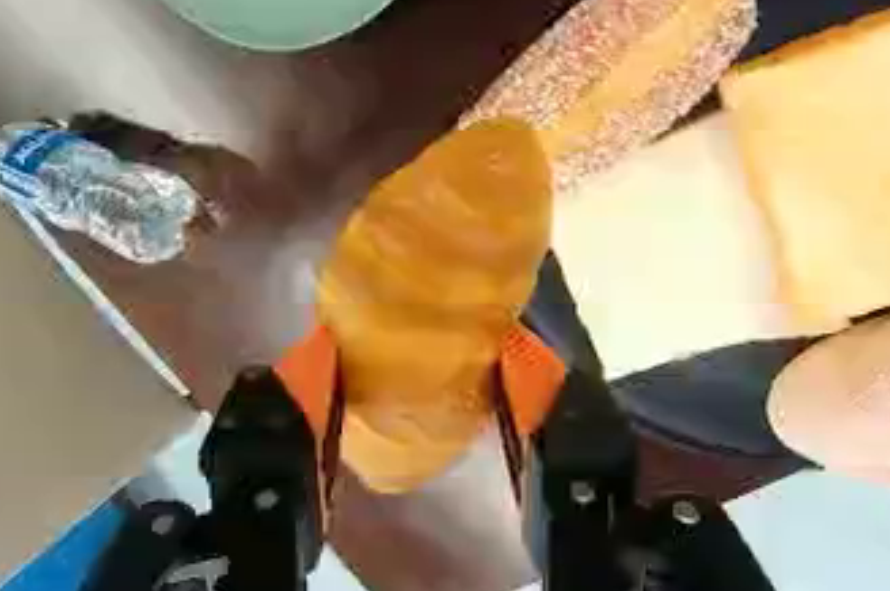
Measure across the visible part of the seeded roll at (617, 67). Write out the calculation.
True size ≈ 5.9 cm
Endpoints: (568, 13), (671, 125)
Size in the image = √((671 − 568)² + (125 − 13)²) = 152 px
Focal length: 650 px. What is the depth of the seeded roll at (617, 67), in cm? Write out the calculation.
Distance = focal length × true size / size in the image = 650 × 5.9 / 152 = 25.2 cm
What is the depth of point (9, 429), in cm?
70.9
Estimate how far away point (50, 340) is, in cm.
77.9
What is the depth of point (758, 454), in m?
0.327
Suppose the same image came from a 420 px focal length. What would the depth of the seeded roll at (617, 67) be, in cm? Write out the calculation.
Distance = focal length × true size / size in the image = 420 × 5.9 / 152 = 16.3 cm
